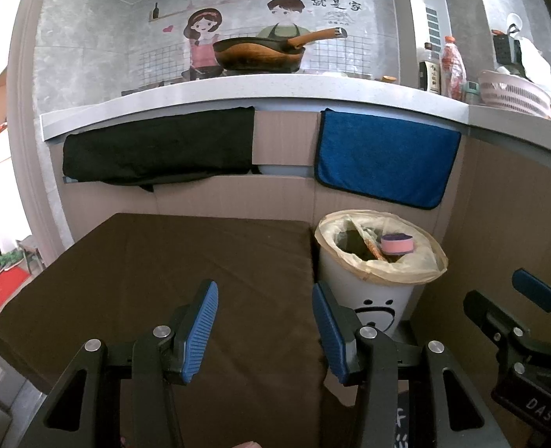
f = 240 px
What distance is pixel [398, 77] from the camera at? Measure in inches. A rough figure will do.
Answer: Looking through the camera, pixel [398, 77] is about 34 in away.
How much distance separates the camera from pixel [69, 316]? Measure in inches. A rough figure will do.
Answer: The image puts pixel [69, 316] at a depth of 11 in.
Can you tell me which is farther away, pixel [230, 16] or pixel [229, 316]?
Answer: Out of pixel [230, 16] and pixel [229, 316], the one further from the camera is pixel [230, 16].
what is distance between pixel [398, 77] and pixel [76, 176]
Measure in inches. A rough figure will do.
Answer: The direct distance between pixel [398, 77] and pixel [76, 176] works out to 54 in.
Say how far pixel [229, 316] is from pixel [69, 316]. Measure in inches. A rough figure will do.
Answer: Measured in 3D, the distance from pixel [229, 316] to pixel [69, 316] is 11 in.
